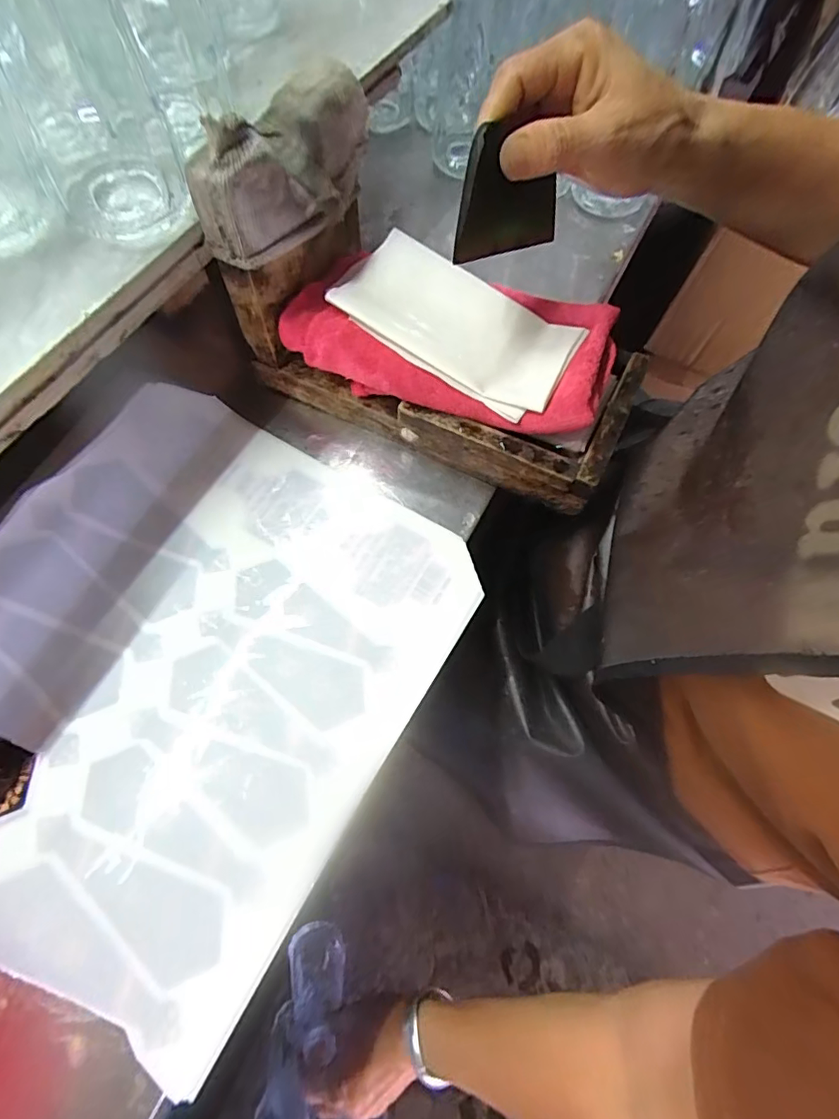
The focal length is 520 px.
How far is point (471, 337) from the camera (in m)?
0.33
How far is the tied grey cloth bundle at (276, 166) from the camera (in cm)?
29.4
